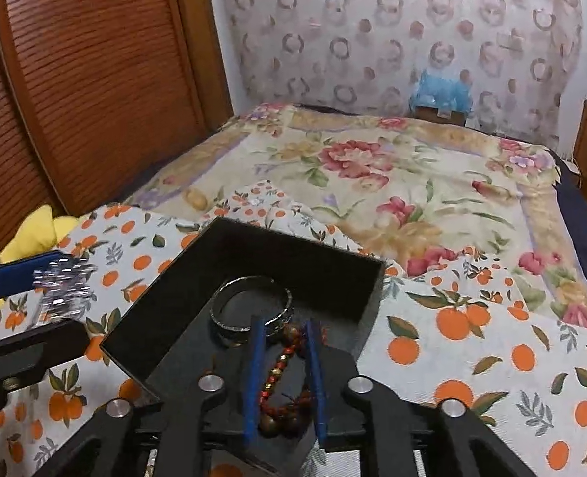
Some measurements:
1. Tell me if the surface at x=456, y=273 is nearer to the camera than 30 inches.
yes
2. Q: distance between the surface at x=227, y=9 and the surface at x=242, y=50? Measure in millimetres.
around 356 millimetres
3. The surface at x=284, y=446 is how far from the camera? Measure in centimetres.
around 13.9 centimetres
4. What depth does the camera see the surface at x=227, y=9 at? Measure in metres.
around 1.668 metres
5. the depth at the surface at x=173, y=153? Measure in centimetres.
around 113.7 centimetres
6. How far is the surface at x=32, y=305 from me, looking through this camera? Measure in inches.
around 10.0 inches
